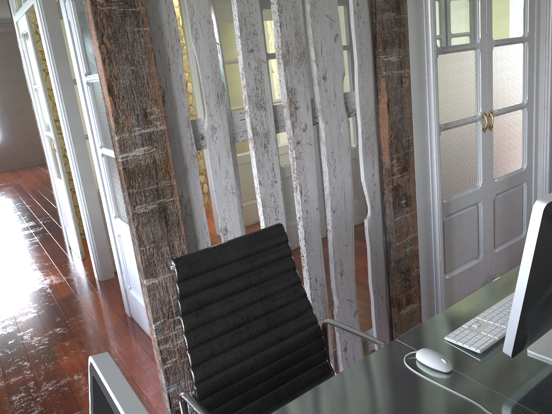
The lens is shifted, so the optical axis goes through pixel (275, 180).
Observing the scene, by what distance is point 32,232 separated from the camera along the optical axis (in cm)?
549

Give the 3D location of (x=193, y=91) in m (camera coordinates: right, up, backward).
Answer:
(-1.30, 1.39, -7.51)

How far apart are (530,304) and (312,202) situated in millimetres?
1139

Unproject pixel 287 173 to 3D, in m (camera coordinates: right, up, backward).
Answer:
(0.09, 0.06, -3.93)

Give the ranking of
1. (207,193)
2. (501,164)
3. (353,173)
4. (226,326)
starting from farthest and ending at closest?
(207,193) > (353,173) > (501,164) > (226,326)

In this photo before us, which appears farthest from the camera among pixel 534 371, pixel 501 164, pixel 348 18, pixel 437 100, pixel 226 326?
pixel 348 18

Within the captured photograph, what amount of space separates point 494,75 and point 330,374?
206 cm

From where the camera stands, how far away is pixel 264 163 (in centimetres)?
198

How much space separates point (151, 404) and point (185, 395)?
1.16m

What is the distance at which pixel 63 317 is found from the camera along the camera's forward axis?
337 cm

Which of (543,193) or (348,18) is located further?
(348,18)

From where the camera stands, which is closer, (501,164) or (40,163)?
(501,164)

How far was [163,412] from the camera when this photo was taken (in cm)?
230

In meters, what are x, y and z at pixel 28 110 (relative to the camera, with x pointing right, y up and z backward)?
(-5.23, 1.48, -10.11)

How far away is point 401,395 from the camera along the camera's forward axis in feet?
3.89

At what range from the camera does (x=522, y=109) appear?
3.07 m

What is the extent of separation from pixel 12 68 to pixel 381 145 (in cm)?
979

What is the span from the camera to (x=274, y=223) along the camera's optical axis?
204 centimetres

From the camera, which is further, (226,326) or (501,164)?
(501,164)

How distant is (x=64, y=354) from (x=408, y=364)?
2364 millimetres

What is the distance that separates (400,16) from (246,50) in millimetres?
846

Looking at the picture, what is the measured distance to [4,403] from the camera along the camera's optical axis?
98.8 inches

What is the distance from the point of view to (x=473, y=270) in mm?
2974
